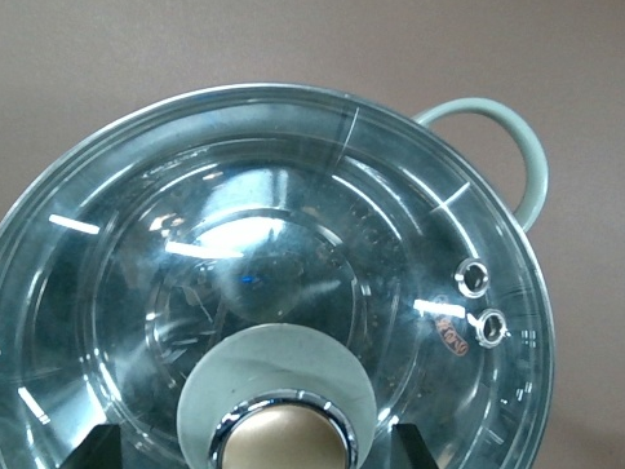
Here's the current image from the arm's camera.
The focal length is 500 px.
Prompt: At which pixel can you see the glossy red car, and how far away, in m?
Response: Glossy red car not visible

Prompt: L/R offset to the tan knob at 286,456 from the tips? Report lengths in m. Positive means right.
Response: 0.010

